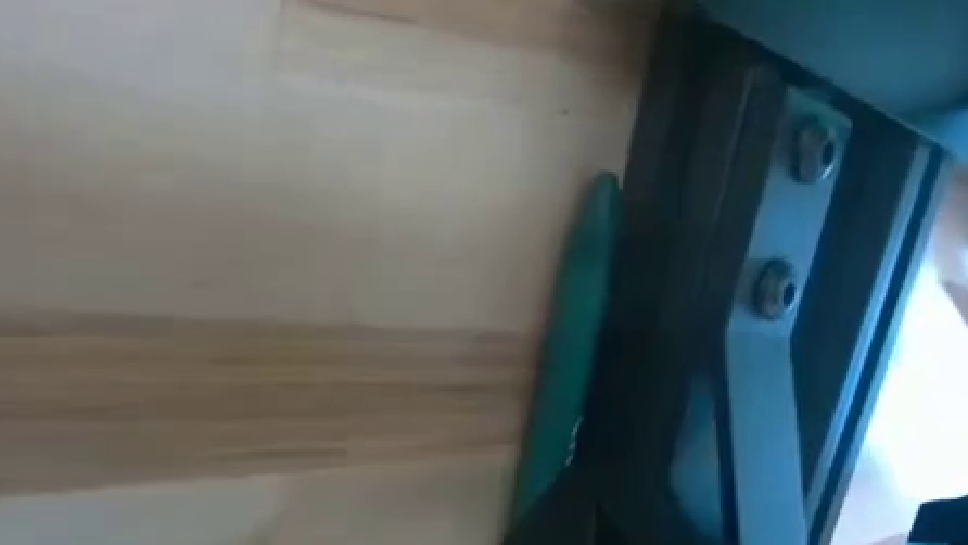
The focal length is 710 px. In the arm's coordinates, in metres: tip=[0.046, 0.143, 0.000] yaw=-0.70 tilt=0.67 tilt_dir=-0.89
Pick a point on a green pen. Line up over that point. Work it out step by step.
Green pen: pixel (561, 352)
Going straight down, the gripper lands at: (534, 454)
Gap right in the image: about 0.005 m
Gap up in the image: about 0.017 m
Image right, in the arm's axes = (cos(yaw), sin(yaw)) = (cos(-0.70), sin(-0.70)) = (0.765, -0.644)
Image up, in the arm's axes = (-sin(yaw), cos(yaw)) = (0.644, 0.765)
Move = gap right * image right + gap up * image up = 0.005 * (0.765, -0.644) + 0.017 * (0.644, 0.765) = (0.015, 0.010) m
Goal = tip + move = (0.046, 0.143) + (0.015, 0.010) = (0.061, 0.153) m
Length of the move = sqrt(0.015^2 + 0.010^2) = 0.018 m
Lined up before moving (within 0.02 m)? 0.018 < 0.02, so yes
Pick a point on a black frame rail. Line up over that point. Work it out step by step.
Black frame rail: pixel (749, 352)
Going straight down, the gripper lands at: (534, 454)
Gap right in the image: about 0.024 m
Gap up in the image: about 0.020 m
Image right, in the arm's axes = (cos(yaw), sin(yaw)) = (cos(-0.70), sin(-0.70)) = (0.765, -0.644)
Image up, in the arm's axes = (-sin(yaw), cos(yaw)) = (0.644, 0.765)
Move = gap right * image right + gap up * image up = 0.024 * (0.765, -0.644) + 0.020 * (0.644, 0.765) = (0.031, 0.000) m
Goal = tip + move = (0.046, 0.143) + (0.031, 0.000) = (0.077, 0.143) m
Length of the move = sqrt(0.031^2 + 0.000^2) = 0.031 m
Lined up before moving (within 0.02 m)? 0.031 >= 0.02, so no
